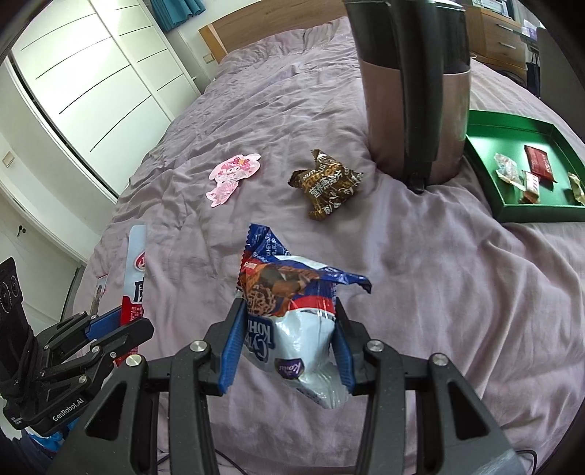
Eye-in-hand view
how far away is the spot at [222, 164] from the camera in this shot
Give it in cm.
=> 38.6
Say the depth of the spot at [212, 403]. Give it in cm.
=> 18.5
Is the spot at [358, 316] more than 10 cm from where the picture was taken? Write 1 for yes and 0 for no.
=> 1
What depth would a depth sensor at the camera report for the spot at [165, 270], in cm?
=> 31.8
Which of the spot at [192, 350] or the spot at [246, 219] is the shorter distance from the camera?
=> spot at [192, 350]
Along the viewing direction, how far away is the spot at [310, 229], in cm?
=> 25.9
